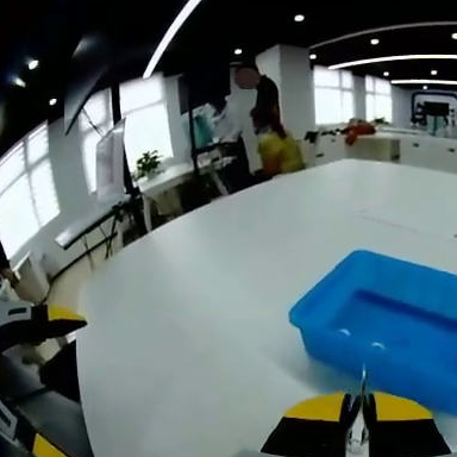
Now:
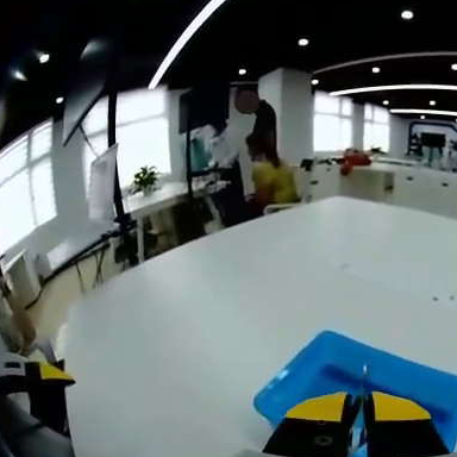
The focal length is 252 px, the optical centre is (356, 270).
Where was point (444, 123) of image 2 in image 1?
[447, 92]
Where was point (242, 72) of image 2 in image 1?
[238, 52]
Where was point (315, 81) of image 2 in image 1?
[313, 56]
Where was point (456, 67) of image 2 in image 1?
[456, 36]
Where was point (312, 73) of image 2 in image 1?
[309, 48]
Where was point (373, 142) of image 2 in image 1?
[376, 113]
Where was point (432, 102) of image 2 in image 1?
[434, 72]
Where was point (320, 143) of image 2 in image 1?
[323, 116]
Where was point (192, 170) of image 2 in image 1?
[196, 147]
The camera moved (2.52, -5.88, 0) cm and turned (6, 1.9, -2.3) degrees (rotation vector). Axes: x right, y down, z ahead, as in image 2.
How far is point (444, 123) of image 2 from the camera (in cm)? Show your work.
In image 1: (447, 92)
Lens distortion: too large to triangulate
Depth: about 476.5 cm
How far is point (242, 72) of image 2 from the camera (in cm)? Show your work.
In image 1: (238, 52)
Lens distortion: too large to triangulate
Depth: about 283.3 cm
